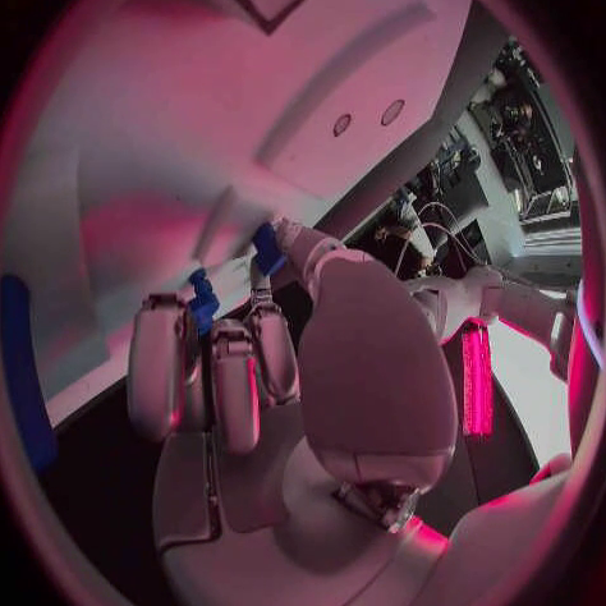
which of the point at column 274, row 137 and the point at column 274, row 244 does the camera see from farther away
point at column 274, row 244

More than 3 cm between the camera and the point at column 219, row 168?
Yes.

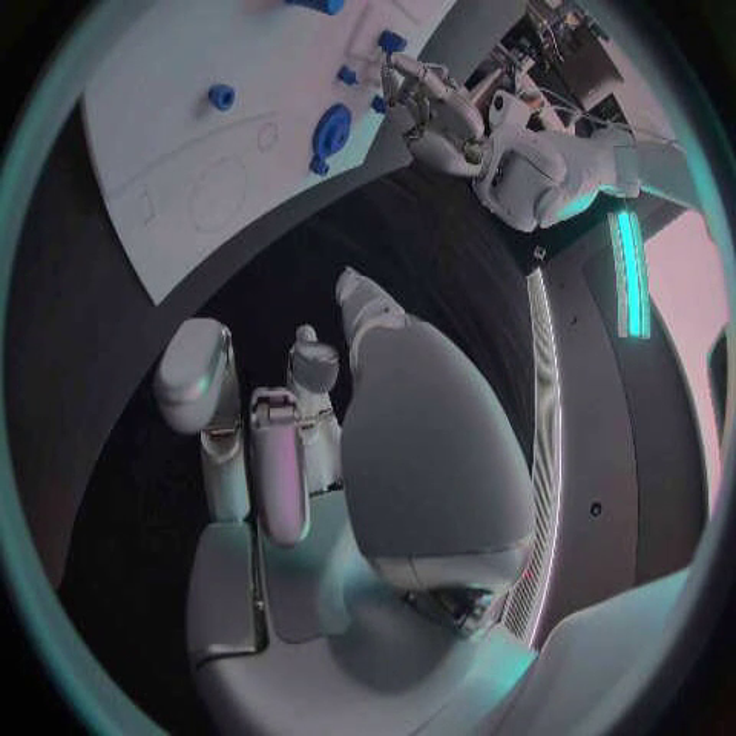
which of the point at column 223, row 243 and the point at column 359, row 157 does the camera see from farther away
point at column 359, row 157

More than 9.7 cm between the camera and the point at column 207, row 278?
Yes.

